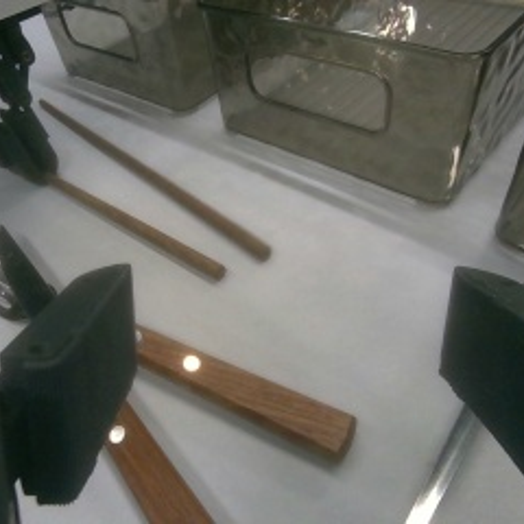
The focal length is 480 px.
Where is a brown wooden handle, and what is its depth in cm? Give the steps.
Position in the image: (167, 501)
Edges: (131, 488), (168, 461)
Span in pixels = sqrt((168 - 131)^2 + (488 - 461)^2) = 46 px
Physical span ≈ 1.4 cm
Distance from the camera = focal length * physical span / span in pixels = 480 * 1.4 / 46 = 14.6 cm
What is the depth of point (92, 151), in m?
0.308
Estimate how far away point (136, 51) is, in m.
0.311
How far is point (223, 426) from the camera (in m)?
0.171
